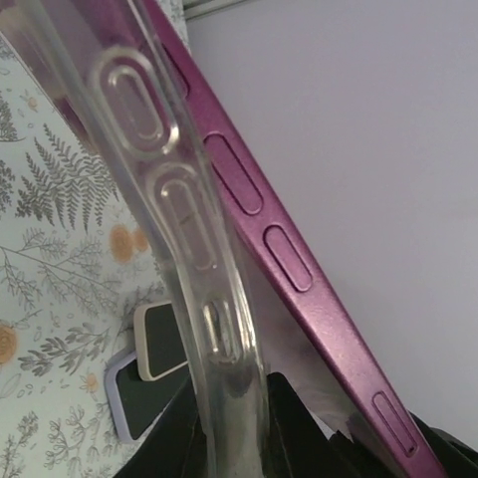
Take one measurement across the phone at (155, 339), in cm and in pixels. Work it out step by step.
Physical size ≈ 7.8 cm
Edges: (147, 305), (165, 376)
Apparent size = √((165 - 147)² + (376 - 305)²) = 73 px
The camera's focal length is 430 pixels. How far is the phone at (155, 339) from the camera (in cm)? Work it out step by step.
Depth = focal length · physical size / apparent size = 430 · 7.8 / 73 = 45.9 cm
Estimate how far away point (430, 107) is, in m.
0.658
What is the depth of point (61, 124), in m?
0.385
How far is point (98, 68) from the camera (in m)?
0.061
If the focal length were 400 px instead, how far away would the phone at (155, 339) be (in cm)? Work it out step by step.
Depth = focal length · physical size / apparent size = 400 · 7.8 / 73 = 42.7 cm
